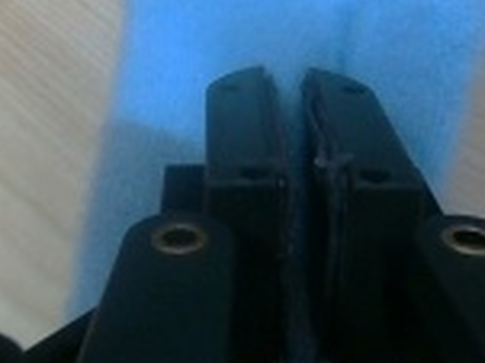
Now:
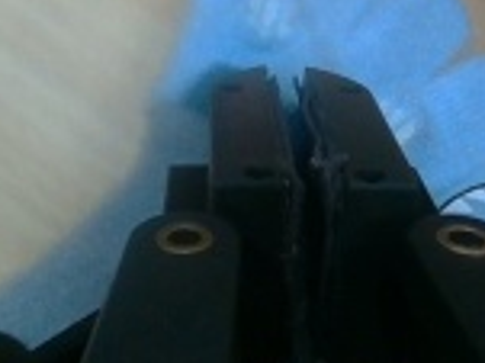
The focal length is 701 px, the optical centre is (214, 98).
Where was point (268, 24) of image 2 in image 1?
moved
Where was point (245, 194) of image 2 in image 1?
on the gripper
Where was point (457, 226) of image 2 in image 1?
on the gripper
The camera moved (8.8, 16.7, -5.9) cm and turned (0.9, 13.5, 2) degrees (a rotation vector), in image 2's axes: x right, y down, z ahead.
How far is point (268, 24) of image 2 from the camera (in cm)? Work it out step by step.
Same point in image 1: it moved, so can't triangulate
Depth by eye ≈ 11.5 cm
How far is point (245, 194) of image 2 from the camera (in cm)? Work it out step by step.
Same point in image 1: it moves with the camera, so can't triangulate
Depth by eye ≈ 7.3 cm
